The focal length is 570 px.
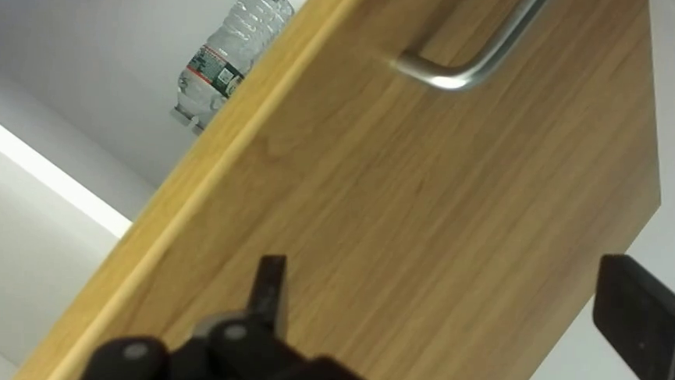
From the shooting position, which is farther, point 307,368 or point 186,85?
point 186,85

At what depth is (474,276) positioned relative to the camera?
32.9cm

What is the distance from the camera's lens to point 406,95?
8.36 inches

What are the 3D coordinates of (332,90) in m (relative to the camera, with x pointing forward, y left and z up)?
(0.187, 0.002, 0.032)

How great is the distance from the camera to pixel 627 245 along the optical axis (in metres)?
0.504

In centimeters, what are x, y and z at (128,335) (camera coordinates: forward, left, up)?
(17.8, 6.6, -4.6)

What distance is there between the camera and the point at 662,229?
905 millimetres

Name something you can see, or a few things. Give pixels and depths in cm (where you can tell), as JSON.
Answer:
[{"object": "white cabinet", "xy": [81, 76], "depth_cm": 79.5}, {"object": "clear plastic bottle", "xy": [238, 50]}]

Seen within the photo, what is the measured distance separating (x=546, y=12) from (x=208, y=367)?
0.207 meters

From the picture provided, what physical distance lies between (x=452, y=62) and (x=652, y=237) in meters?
0.828

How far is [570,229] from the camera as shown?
0.392 meters

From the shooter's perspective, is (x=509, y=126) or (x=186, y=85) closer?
(x=509, y=126)

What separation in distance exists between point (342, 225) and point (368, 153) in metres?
0.031

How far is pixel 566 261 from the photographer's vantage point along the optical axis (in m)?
0.420

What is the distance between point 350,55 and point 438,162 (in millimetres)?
81

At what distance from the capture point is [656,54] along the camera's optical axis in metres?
0.893

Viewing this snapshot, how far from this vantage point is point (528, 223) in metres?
0.343

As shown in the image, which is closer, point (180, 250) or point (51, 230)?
point (180, 250)
